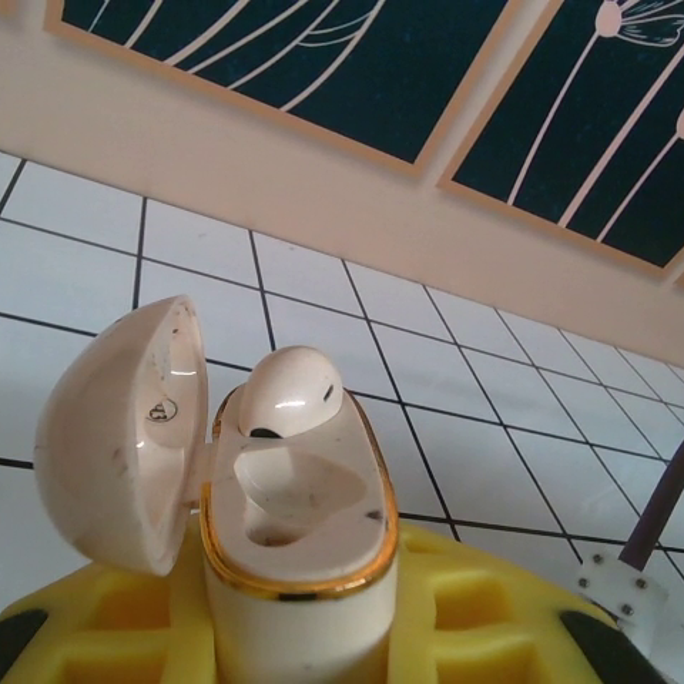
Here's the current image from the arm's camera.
**Question:** If you removed whichever of the seated earbud @ (x=294, y=391) or the lid @ (x=123, y=423) is further right in the image, which would remain?
**Answer:** The lid

**Question:** Horizontally speaking, is the lid @ (x=123, y=423) between the seated earbud @ (x=294, y=391) and the right edge of the image?
**Answer:** No

